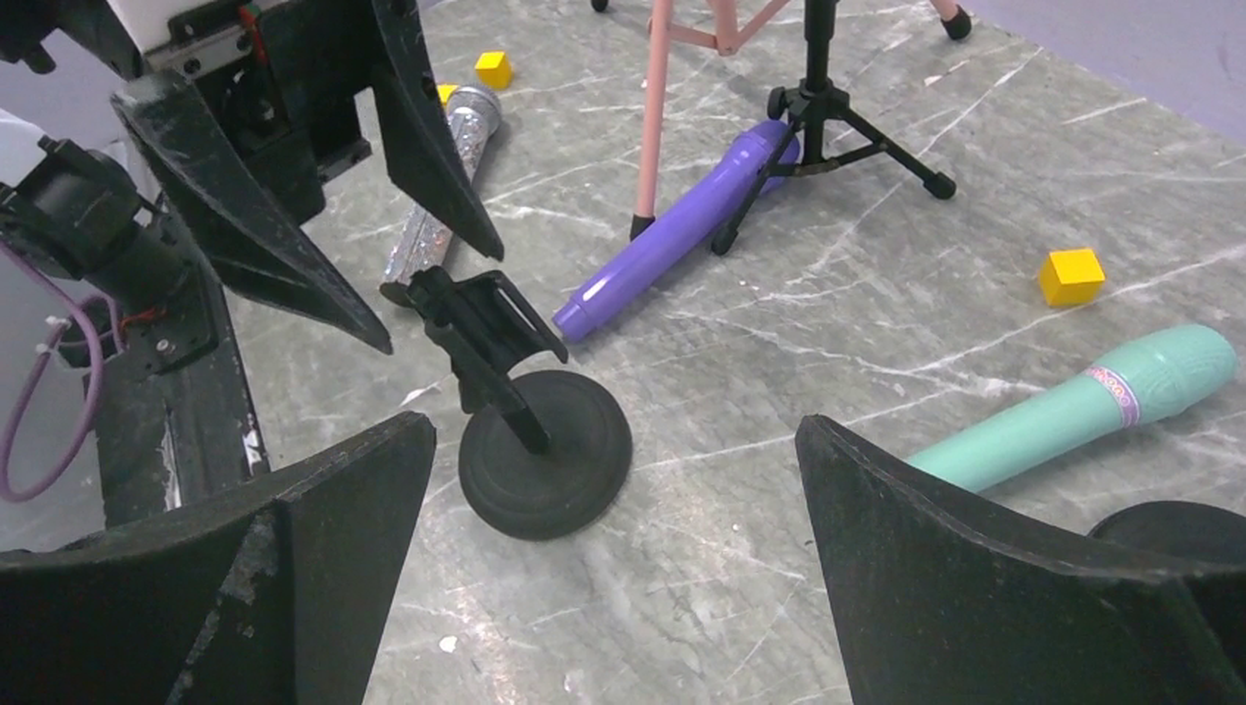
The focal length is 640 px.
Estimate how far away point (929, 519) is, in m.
0.085
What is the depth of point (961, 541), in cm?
7.6
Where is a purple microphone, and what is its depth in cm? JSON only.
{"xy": [707, 204], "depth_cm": 46.7}
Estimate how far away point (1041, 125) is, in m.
0.492
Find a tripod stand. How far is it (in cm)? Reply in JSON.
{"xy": [816, 103], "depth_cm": 43.3}
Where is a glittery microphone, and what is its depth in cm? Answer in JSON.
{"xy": [473, 106], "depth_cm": 57.4}
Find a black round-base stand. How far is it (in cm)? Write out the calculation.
Position in the image: (542, 492)
Edges: (479, 516), (614, 397)
Apparent size = sqrt((614 - 479)^2 + (516 - 397)^2) = 180 px
Real size: about 11.4 cm
Distance = focal length * real size / apparent size = 640 * 11.4 / 180 = 40.5 cm
